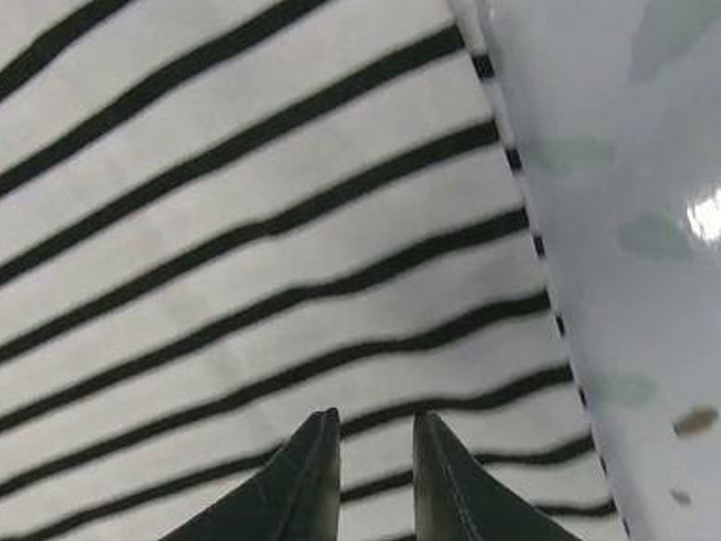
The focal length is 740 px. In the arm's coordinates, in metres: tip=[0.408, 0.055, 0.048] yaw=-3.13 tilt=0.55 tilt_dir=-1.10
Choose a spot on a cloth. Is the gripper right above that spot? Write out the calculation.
Cloth: at (138, 181)
Going straight down, the gripper lands at: (413, 363)
Offset right in the image ≈ -0.068 m
Offset up in the image ≈ 0.042 m
Image right, in the arm's axes = (cos(yaw), sin(yaw)) = (cos(-3.13), sin(-3.13)) = (-1.000, -0.012)
Image up, in the arm's axes = (-sin(yaw), cos(yaw)) = (0.012, -1.000)
Move = offset right · image right + offset up · image up = -0.068 · (-1.000, -0.012) + 0.042 · (0.012, -1.000) = (0.069, -0.041) m
Goal = tip + move = (0.408, 0.055) + (0.069, -0.041) = (0.477, 0.014) m
Length of the move = √(0.069² + (-0.041)²) = 0.080 m
Lined up (within 0.02 m)? 0.080 ≥ 0.02, so no
